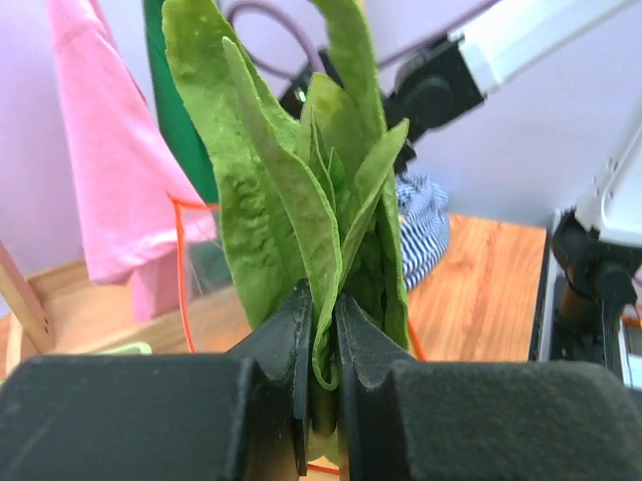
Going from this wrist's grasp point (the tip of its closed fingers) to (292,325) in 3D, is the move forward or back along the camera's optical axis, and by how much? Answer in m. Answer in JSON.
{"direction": "back", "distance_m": 0.049}

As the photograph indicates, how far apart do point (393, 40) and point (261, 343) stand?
75.4 centimetres

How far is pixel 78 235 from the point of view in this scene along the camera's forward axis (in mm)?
704

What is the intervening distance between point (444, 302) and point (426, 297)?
0.086 feet

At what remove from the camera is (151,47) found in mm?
433

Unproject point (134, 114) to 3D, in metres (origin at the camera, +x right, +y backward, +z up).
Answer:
(-0.146, -0.295, 0.098)

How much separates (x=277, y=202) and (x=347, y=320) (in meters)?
0.053

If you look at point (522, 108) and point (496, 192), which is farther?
point (496, 192)

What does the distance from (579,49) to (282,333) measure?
0.717 m

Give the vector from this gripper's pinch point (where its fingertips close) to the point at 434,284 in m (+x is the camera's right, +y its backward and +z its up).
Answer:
(0.161, -0.435, -0.041)

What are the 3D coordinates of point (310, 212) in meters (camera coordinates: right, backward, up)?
(-0.005, -0.116, 0.009)

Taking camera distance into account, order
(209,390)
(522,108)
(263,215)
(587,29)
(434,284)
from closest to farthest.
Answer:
(209,390) < (263,215) < (587,29) < (434,284) < (522,108)

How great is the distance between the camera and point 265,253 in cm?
13.9

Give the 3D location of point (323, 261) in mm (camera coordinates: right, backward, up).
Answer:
(-1, -116, -5)

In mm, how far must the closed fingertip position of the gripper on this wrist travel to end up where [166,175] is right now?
233

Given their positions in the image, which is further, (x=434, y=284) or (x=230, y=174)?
(x=434, y=284)

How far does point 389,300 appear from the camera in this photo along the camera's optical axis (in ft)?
0.430

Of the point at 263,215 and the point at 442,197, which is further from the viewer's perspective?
the point at 442,197

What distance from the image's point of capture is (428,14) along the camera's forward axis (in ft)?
2.179

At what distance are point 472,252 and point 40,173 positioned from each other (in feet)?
2.351

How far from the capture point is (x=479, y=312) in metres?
0.528

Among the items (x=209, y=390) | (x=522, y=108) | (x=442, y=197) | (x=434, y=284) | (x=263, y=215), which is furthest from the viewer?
(x=442, y=197)

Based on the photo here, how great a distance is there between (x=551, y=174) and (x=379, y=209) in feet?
2.308

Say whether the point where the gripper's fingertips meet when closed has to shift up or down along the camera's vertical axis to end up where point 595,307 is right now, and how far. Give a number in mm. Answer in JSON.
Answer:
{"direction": "down", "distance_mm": 52}

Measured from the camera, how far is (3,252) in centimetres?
46.0

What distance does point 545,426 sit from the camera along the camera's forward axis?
31 mm

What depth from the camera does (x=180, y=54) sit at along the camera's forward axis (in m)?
0.126
